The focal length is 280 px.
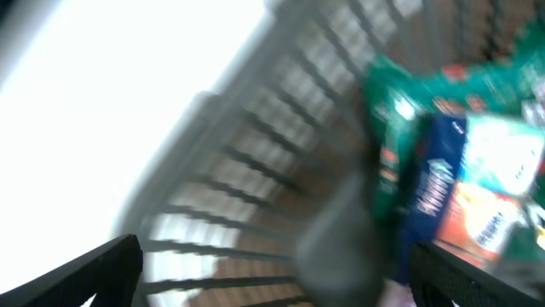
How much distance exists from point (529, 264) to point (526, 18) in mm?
228

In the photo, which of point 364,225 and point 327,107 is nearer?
point 327,107

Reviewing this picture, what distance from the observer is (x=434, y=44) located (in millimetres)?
299

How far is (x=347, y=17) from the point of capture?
25.7 centimetres

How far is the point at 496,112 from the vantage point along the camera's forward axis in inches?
9.56

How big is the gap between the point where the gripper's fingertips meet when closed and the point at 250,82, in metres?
0.177

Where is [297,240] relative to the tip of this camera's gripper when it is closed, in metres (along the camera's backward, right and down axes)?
(-0.267, 0.031, 0.080)

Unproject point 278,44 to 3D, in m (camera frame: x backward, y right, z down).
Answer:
(-0.239, 0.004, -0.095)

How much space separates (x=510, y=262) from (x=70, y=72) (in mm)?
459

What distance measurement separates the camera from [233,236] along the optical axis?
30.4 centimetres

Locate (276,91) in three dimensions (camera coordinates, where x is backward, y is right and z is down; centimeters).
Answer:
(-25.7, 0.2, -5.8)

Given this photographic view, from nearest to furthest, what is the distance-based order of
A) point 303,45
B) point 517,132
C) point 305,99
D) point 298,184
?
point 517,132 < point 303,45 < point 305,99 < point 298,184

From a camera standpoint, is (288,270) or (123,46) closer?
(123,46)

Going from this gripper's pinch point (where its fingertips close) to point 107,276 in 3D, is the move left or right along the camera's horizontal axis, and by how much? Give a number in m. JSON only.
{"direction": "left", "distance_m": 0.047}

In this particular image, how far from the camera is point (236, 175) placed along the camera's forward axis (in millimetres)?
278

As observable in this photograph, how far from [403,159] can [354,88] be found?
3.62 inches

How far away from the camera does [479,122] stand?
0.207 m

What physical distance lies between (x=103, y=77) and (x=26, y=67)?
6.6 cm

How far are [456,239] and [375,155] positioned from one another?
0.141 m

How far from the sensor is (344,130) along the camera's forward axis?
324 mm

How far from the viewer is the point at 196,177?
0.257 m

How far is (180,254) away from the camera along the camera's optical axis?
270 millimetres

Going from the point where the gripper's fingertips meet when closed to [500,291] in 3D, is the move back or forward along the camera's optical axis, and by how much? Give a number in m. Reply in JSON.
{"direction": "back", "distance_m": 0.036}

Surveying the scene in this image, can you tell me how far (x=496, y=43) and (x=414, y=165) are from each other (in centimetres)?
15.4

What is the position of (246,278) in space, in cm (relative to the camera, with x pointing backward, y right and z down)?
(-31.5, -3.2, 14.2)

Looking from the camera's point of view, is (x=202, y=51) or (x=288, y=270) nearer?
(x=202, y=51)

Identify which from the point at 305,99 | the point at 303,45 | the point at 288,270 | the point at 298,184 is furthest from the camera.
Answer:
the point at 288,270
